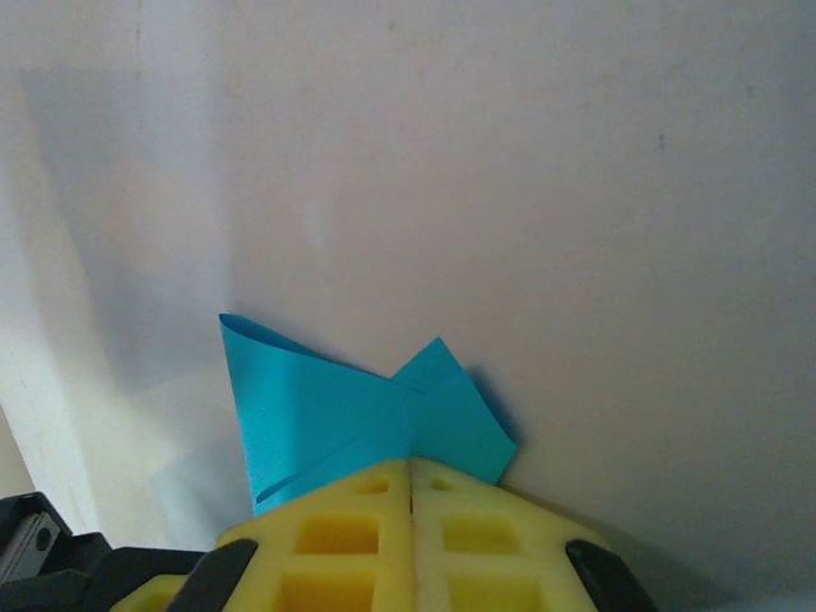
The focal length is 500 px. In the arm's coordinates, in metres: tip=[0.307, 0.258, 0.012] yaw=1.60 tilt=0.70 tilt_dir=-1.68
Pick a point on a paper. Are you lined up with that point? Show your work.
Paper: at (321, 420)
Going straight down, the gripper lands at: (418, 480)
Error right in the image ~ -0.026 m
Error up in the image ~ 0.003 m
Image right, in the arm's axes = (cos(yaw), sin(yaw)) = (cos(1.60), sin(1.60)) = (-0.029, 1.000)
Image up, in the arm's axes = (-sin(yaw), cos(yaw)) = (-1.000, -0.029)
Move = error right * image right + error up * image up = -0.026 * (-0.029, 1.000) + 0.003 * (-1.000, -0.029) = (-0.002, -0.026) m
Goal = tip + move = (0.307, 0.258) + (-0.002, -0.026) = (0.305, 0.232) m
Distance to move = sqrt((-0.002)**2 + (-0.026)**2) = 0.026 m
Lined up (within 0.02 m)? 0.026 >= 0.02, so no
